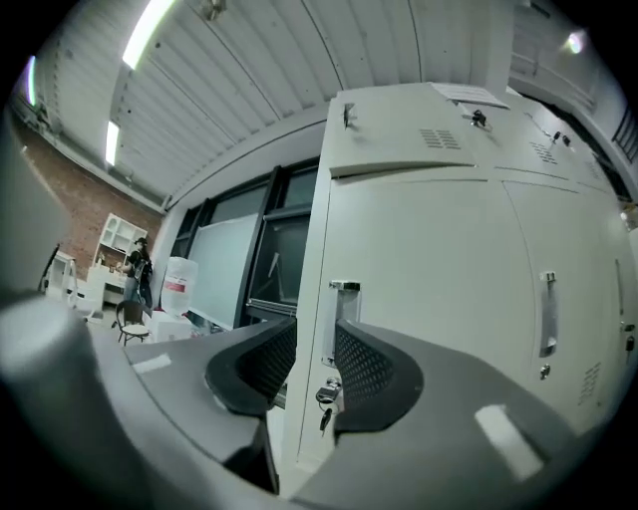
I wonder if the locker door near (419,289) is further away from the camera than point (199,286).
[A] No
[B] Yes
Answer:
A
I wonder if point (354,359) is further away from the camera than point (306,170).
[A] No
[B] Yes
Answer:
A
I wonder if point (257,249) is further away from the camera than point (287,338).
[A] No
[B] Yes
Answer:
B
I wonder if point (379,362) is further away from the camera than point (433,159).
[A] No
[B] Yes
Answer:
A
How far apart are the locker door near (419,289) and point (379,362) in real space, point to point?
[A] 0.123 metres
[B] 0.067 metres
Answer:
A
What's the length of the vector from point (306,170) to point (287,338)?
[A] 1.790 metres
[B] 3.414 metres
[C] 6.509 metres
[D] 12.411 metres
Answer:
A
